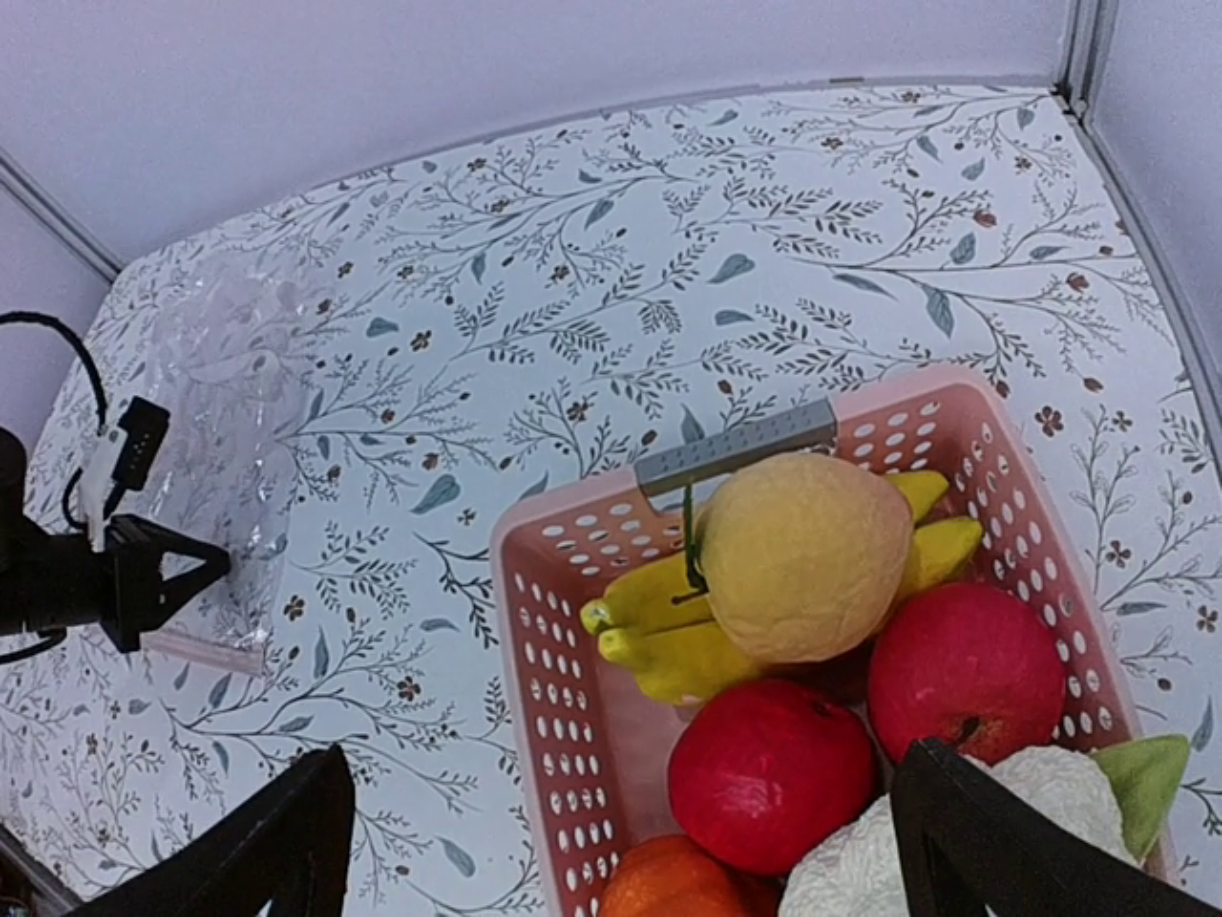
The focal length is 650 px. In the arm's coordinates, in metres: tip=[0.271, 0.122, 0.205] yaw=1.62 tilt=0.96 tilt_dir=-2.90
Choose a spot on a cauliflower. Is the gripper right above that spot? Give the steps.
Cauliflower: pixel (850, 877)
Going straight down, the gripper lands at: (721, 777)
Error right in the image ≈ 0.039 m
Error up in the image ≈ -0.035 m
Image right, in the arm's axes = (cos(yaw), sin(yaw)) = (cos(1.62), sin(1.62)) = (-0.049, 0.999)
Image up, in the arm's axes = (-sin(yaw), cos(yaw)) = (-0.999, -0.049)
Move = error right × image right + error up × image up = 0.039 × (-0.049, 0.999) + (-0.035) × (-0.999, -0.049) = (0.033, 0.041) m
New position = tip + move = (0.271, 0.122) + (0.033, 0.041) = (0.304, 0.163) m
Distance to move = √(0.033² + 0.041²) = 0.053 m
Lined up (within 0.02 m)? 0.053 ≥ 0.02, so no
